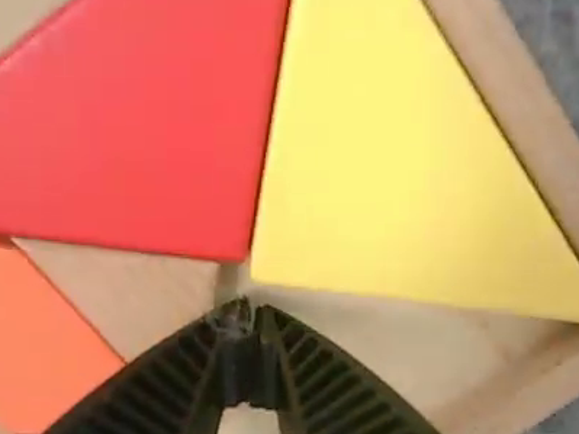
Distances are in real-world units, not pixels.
spatial distance point [296, 333] to point [479, 172]: 4.2 cm
point [253, 231]–the tray at [494, 86] distance: 4.8 cm
distance from camera to the tray at [494, 86]: 11.2 cm
spatial distance point [423, 424] to point [511, 272]: 4.0 cm
